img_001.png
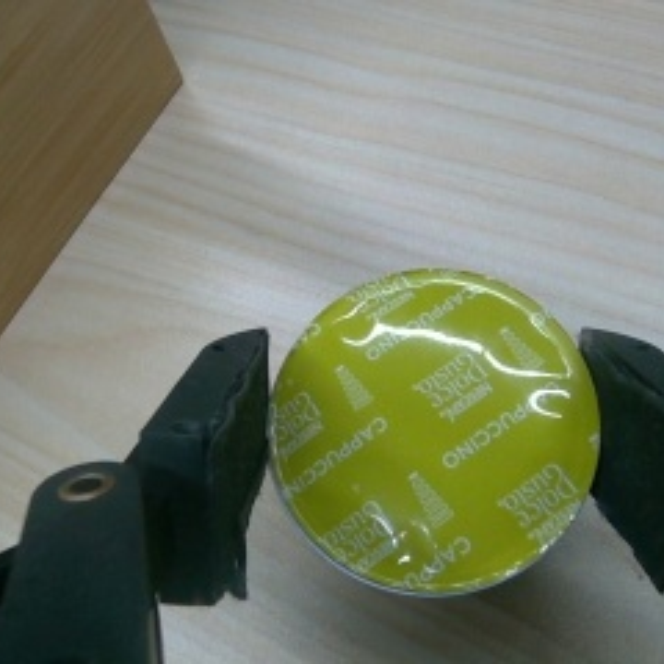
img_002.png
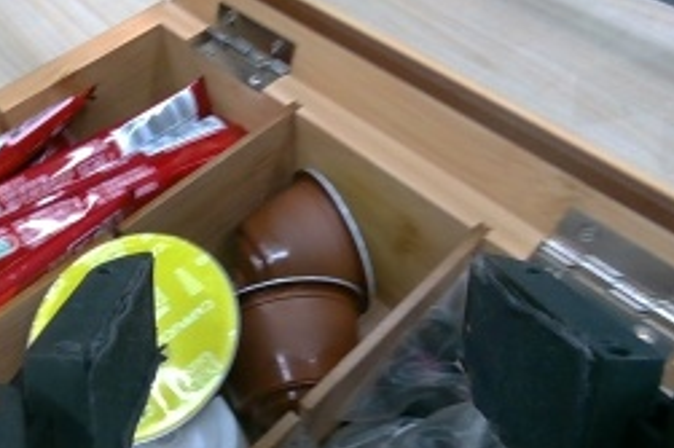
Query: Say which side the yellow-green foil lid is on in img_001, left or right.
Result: Right
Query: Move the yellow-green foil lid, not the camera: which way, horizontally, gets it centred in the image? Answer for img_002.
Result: Right
